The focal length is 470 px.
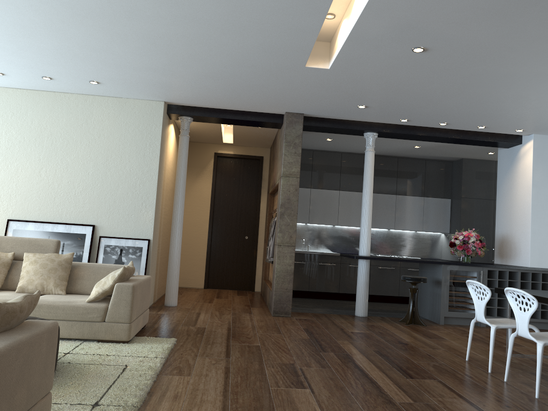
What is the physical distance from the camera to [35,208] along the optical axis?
21.8ft

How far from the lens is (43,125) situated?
6.74 m

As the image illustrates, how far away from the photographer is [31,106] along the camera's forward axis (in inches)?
265

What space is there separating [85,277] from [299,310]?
3575mm

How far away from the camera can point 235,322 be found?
240 inches

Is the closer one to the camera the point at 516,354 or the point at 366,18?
the point at 366,18

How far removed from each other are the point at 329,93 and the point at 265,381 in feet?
12.2

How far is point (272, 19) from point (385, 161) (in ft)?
20.6

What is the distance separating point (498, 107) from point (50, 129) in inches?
241

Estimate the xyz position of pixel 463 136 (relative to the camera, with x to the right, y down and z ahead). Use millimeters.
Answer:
(3021, -1095, 7556)

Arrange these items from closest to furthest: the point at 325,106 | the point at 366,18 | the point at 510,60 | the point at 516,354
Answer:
the point at 366,18 < the point at 510,60 < the point at 516,354 < the point at 325,106

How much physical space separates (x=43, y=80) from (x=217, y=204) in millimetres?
4358

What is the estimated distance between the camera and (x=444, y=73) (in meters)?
5.09

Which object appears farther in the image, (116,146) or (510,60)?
(116,146)

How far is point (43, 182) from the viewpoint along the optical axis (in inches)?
263

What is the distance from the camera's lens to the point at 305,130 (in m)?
7.72

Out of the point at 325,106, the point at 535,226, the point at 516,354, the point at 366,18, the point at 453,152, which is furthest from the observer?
the point at 453,152

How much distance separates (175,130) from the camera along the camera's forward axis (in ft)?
27.1

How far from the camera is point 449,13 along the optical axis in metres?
3.78

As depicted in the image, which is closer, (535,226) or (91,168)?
(91,168)

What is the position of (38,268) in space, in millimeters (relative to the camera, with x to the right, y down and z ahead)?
(-2436, 655, 4905)

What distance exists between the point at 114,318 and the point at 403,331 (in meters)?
3.74

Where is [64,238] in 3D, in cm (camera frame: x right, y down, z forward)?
(-292, 47, 661)
